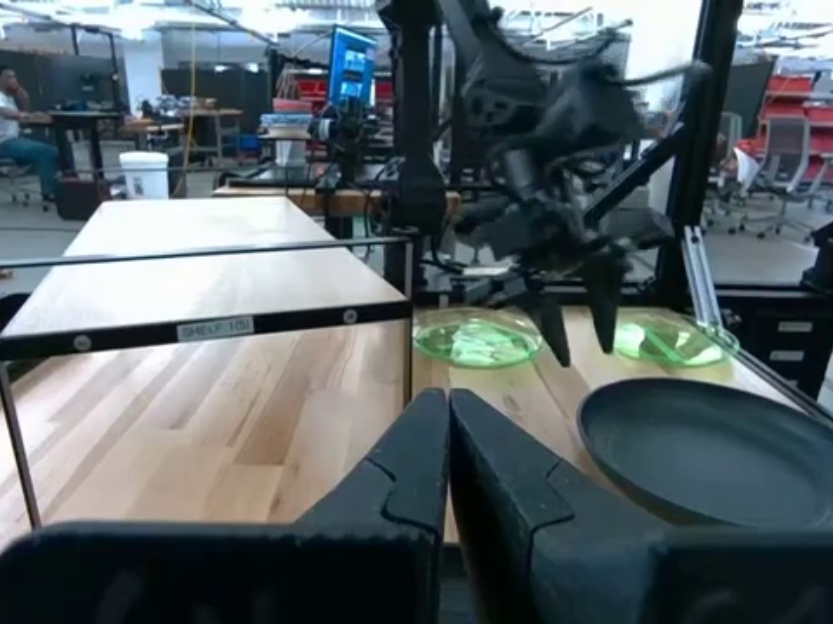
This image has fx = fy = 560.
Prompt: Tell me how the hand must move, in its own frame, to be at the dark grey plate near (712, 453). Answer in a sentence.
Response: The hand-frame displacement from the fingertips to the dark grey plate is 23.2 centimetres to the right, 19.4 centimetres down and 27.8 centimetres forward.

